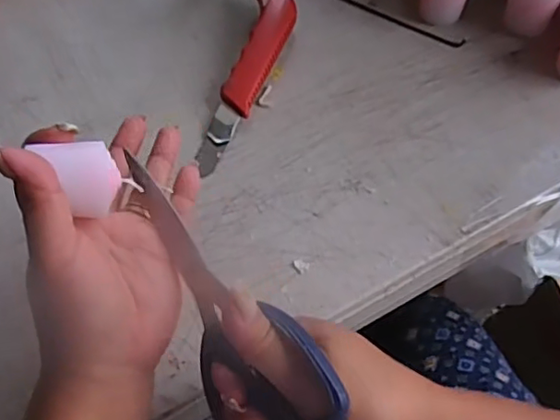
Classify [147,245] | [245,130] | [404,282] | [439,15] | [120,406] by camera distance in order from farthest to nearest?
[439,15] > [245,130] > [404,282] > [147,245] > [120,406]

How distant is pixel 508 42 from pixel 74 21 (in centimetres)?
34.7

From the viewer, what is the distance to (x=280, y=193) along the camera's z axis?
1.337 ft

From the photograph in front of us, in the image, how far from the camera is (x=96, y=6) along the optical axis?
0.51 m

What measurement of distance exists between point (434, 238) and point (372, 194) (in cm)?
5.0

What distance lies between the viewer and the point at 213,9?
508 millimetres

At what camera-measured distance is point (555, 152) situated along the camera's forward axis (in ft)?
1.38

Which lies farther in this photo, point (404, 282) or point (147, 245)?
point (404, 282)

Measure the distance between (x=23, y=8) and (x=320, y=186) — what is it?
30.3 centimetres

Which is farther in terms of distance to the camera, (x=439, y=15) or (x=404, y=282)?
(x=439, y=15)

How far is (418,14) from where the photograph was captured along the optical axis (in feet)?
1.63

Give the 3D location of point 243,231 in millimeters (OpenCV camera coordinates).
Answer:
(-25, 15, 392)

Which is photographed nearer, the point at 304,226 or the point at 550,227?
the point at 304,226

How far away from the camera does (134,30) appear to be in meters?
0.49

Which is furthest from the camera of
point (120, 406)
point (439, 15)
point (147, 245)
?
point (439, 15)

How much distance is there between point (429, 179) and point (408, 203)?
0.03 meters

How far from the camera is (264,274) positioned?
1.226ft

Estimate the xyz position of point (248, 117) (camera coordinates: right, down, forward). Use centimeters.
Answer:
(-2.3, -6.5, 43.4)

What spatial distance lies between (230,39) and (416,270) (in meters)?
0.24

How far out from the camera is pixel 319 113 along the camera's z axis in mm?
445

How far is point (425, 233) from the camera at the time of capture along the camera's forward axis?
393mm

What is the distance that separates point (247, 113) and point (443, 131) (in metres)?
0.14

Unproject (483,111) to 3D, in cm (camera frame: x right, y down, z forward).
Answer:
(14.6, -7.0, 44.2)
